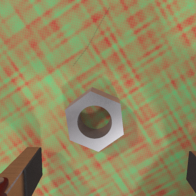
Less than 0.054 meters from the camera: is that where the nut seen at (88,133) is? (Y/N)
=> N
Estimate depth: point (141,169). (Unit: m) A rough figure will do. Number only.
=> 0.14
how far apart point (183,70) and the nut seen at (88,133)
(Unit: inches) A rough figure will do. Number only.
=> 3
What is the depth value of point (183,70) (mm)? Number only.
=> 128
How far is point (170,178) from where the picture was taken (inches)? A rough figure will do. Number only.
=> 6
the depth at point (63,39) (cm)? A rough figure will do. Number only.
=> 13
